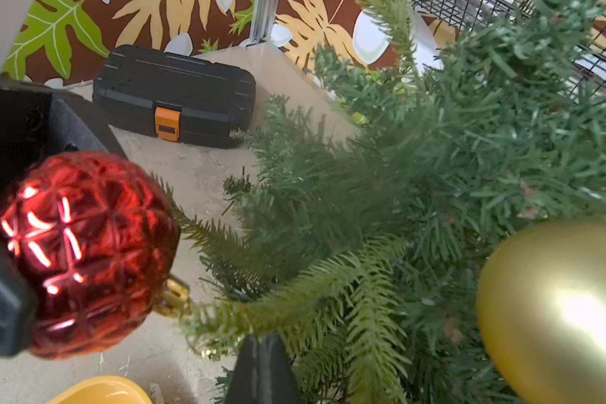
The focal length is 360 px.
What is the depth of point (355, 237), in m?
0.199
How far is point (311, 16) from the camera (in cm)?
73.9
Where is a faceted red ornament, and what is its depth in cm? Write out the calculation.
Position in the image: (87, 255)
Edges: (62, 153), (119, 341)
Size in pixels = √((119 - 62)² + (341 - 153)²) = 196 px
Physical size ≈ 5.2 cm
Distance from the camera = focal length · physical size / size in pixels = 360 · 5.2 / 196 = 9.6 cm
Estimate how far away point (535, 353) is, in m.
0.100
